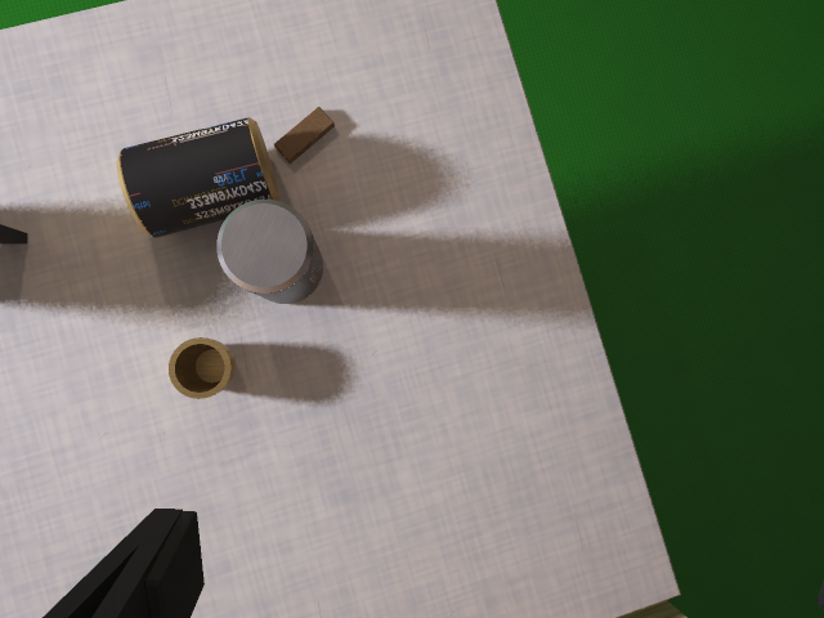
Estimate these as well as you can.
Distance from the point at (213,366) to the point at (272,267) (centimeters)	15
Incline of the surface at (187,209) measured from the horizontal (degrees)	51
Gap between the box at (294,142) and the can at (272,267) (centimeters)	6
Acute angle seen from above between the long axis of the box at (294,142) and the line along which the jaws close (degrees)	44
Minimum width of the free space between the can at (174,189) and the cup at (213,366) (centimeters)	9
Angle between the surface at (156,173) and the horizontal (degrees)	0
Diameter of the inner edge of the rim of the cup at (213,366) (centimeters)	4
